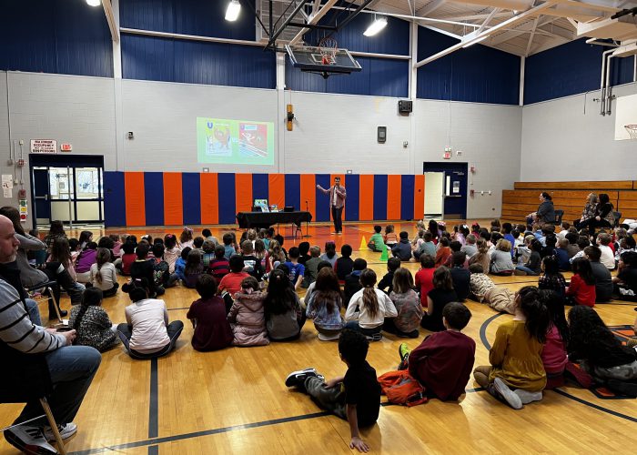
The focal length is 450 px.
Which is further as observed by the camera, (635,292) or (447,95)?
(447,95)

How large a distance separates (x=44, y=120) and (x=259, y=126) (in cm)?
715

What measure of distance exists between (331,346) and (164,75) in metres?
14.1

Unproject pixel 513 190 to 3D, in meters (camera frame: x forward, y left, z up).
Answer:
(20.84, -8.99, 1.70)

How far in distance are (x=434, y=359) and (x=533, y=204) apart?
18313mm

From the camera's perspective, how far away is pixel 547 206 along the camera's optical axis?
41.2ft

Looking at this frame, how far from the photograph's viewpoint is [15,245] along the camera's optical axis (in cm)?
254

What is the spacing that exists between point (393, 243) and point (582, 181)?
11.4m

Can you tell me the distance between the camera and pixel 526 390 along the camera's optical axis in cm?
358

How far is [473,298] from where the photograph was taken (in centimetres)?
679

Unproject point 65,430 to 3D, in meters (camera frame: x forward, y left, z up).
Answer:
(2.99, 1.68, -1.35)

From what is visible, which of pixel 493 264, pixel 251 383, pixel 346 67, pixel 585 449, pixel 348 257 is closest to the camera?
pixel 585 449

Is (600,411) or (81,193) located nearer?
(600,411)

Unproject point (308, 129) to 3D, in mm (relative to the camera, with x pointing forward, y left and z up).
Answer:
(17891, 378, 3866)

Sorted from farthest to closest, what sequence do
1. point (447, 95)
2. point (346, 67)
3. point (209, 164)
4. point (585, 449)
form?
point (447, 95), point (209, 164), point (346, 67), point (585, 449)

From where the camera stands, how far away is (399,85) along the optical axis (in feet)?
62.7

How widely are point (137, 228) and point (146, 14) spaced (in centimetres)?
738

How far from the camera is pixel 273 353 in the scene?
466 centimetres

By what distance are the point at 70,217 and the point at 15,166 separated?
2.34 metres

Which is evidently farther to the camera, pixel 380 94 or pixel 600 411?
pixel 380 94

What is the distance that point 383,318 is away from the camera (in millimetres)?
5012

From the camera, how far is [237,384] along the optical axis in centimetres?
391

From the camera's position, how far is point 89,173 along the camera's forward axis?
17.1 metres
